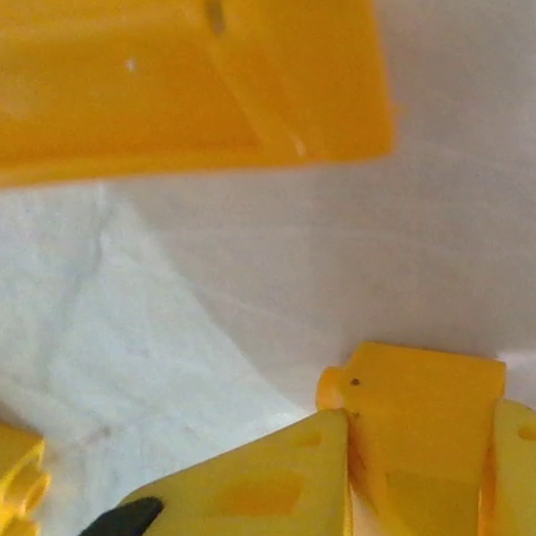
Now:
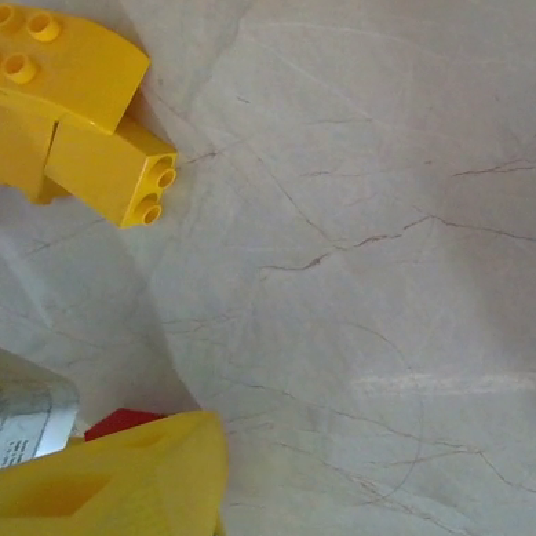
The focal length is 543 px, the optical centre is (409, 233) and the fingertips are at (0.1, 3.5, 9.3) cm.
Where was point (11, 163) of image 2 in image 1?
out of view
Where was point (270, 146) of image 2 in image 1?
[201, 409]
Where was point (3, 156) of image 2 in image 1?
out of view
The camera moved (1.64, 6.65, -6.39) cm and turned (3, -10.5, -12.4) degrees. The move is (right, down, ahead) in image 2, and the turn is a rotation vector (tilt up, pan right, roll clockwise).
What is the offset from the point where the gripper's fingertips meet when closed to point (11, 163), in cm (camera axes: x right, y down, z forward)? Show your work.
In image 1: out of view, so can't triangulate
Depth: about 20.2 cm
Right of the camera: about -15.0 cm
Down from the camera: about -2.6 cm
From the fingertips = (right, down, depth) - fingertips = (-15.0, -2.6, 20.2) - (0.1, 3.5, 9.3) = (-15.1, -6.1, 10.9) cm
Is that point where the fingertips would close? no
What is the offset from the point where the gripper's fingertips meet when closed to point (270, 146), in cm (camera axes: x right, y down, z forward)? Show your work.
In image 1: (201, 409)
Lens distortion: small
Without the rotation = (201, 409) rotated by (-3, 10.5, 12.4) degrees = (272, 393)
Disparity in y = 393 - 146 = 247 px
Pixels from centre = 393 - 233 = 160 px
Depth = (focal length * move down - pixels from centre * move ahead) / disparity = (543 * 6.65 - 160 * (-6.39)) / 247 = (3610.95 - (-1022.4)) / 247 = 4633.35 / 247 = 18.8 cm
Right of the camera = (x - centre x) * depth / focal length = (270 - 409) * 18.8 / 543 = -4.8 cm
Down from the camera = (y - centre y) * depth / focal length = (146 - 233) * 18.8 / 543 = -3.0 cm
From the fingertips = (right, down, depth) - fingertips = (-4.8, -3.0, 18.8) - (0.1, 3.5, 9.3) = (-4.9, -6.5, 9.5) cm
Is that point where the fingertips would close? no
